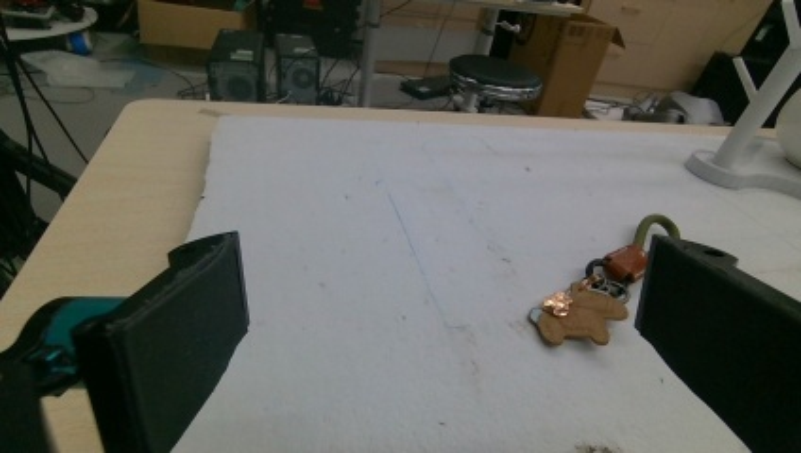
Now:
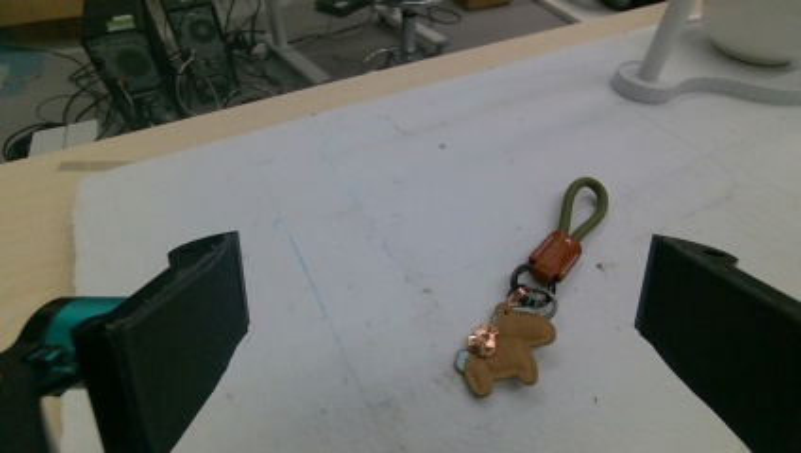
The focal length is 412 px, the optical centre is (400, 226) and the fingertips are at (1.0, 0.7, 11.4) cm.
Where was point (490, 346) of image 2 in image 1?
[564, 308]
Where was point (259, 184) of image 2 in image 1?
[366, 154]
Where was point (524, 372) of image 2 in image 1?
[596, 335]
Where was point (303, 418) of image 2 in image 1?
[385, 317]
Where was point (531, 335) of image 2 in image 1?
[605, 309]
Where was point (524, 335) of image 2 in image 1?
[597, 308]
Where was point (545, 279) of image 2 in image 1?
[618, 277]
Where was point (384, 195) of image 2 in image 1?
[474, 188]
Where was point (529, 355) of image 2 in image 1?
[602, 324]
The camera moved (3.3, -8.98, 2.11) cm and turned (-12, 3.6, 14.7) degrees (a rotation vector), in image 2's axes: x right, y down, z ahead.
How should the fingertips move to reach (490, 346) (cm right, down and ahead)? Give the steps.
In image 1: (564, 308)
Lens distortion: small
Without the rotation = (564, 308) rotated by (12, -3.6, -14.7) degrees = (538, 181)
Parallax in y = 181 − 346 = -165 px
Pixels from centre = 181 − 226 = -45 px
Depth = (focal length × move down − pixels from centre × move ahead) / parallax = (412 × (-8.98) − (-45) × 2.11) / (-165) = (-3699.76 − (-94.95)) / (-165) = -3604.81 / (-165) = 21.8 cm
Right of the camera = (x − centre x) × depth / focal length = (490 − 400) × 21.8 / 412 = 4.8 cm
Down from the camera = (y − centre y) × depth / focal length = (346 − 226) × 21.8 / 412 = 6.3 cm
Offset = (right, down, depth) − fingertips = (4.8, 6.3, 21.8) − (1.0, 0.7, 11.4) = (3.8, 5.6, 10.4) cm
Would the fingertips close on that exact spot? no
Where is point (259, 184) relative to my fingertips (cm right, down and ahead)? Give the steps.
In image 1: (366, 154)
Lens distortion: small
Without the rotation = (366, 154) rotated by (12, -3.6, -14.7) degrees = (307, 76)
Parallax in y = 76 − 184 = -108 px
Pixels from centre = 76 − 226 = -150 px
Depth = (focal length × move down − pixels from centre × move ahead) / parallax = (412 × (-8.98) − (-150) × 2.11) / (-108) = (-3699.76 − (-316.5)) / (-108) = -3383.26 / (-108) = 31.3 cm
Right of the camera = (x − centre x) × depth / focal length = (259 − 400) × 31.3 / 412 = -10.7 cm
Down from the camera = (y − centre y) × depth / focal length = (184 − 226) × 31.3 / 412 = -3.2 cm
Offset = (right, down, depth) − fingertips = (-10.7, -3.2, 31.3) − (1.0, 0.7, 11.4) = (-11.7, -3.9, 19.9) cm
Would the fingertips close on that exact spot? no
